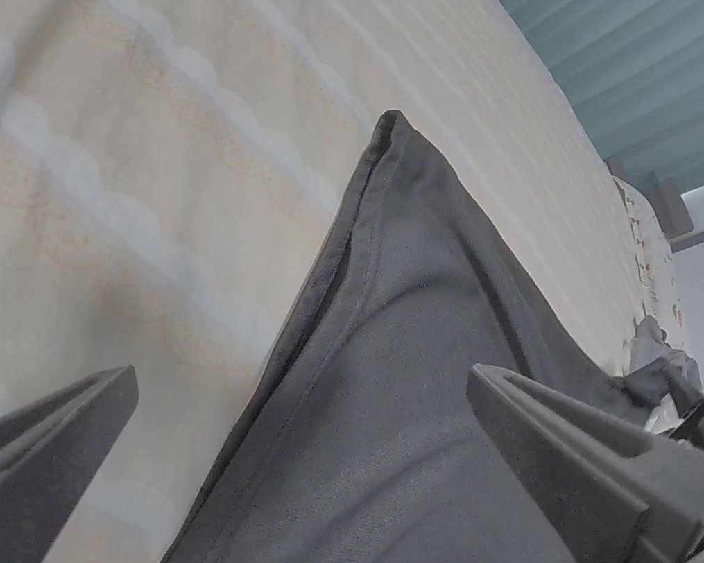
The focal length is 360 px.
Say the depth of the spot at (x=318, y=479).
~14.3cm.

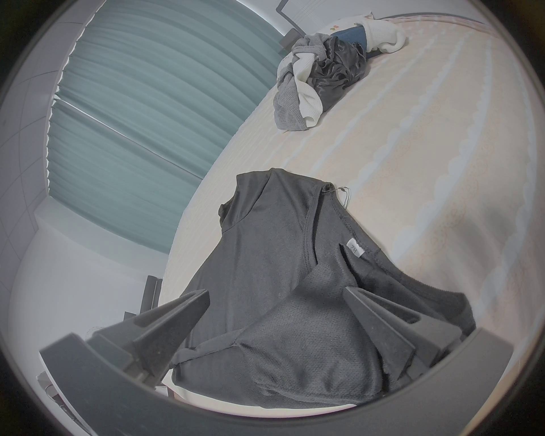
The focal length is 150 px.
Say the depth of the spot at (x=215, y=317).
~22.8cm.

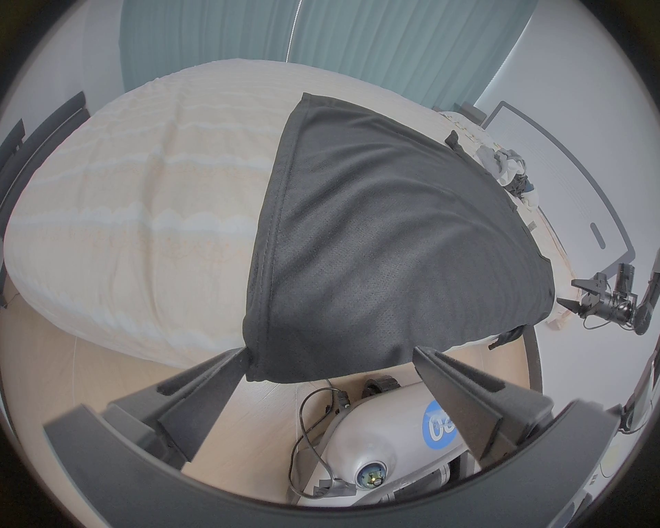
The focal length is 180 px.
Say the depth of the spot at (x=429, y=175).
~22.4cm.

